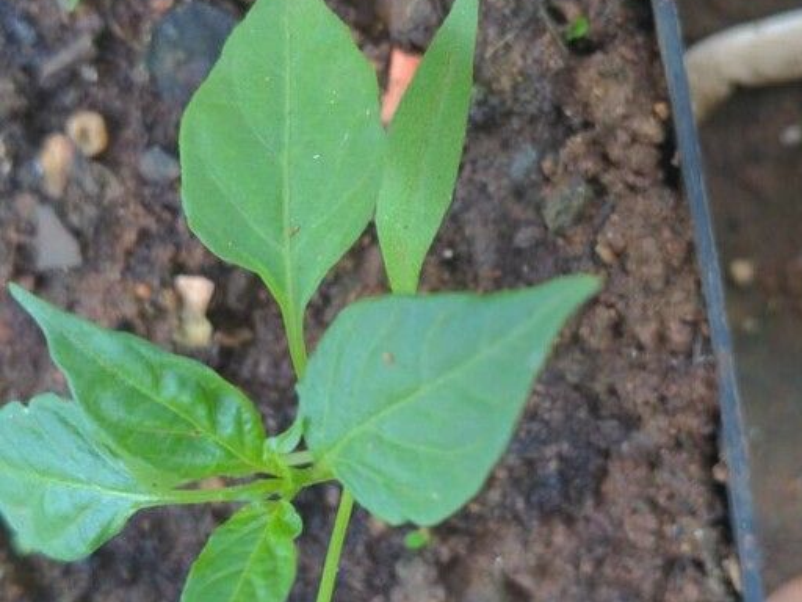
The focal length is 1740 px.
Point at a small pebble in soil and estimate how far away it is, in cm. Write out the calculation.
Location: (187, 47)
Edge pixels: (160, 94), (210, 3)
Apparent size = sqrt((210 - 160)**2 + (94 - 3)**2) = 104 px
Physical size ~ 1.2 cm
Distance = focal length * physical size / apparent size = 1740 * 1.2 / 104 = 20.1 cm
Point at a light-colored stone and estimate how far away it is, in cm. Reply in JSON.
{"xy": [415, 601], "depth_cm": 20.3}
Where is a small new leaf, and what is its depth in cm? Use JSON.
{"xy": [284, 143], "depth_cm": 17.0}
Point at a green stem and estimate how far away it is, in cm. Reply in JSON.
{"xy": [328, 588], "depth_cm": 18.0}
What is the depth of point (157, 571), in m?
0.21
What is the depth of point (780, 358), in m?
0.24
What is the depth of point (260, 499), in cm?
17.7
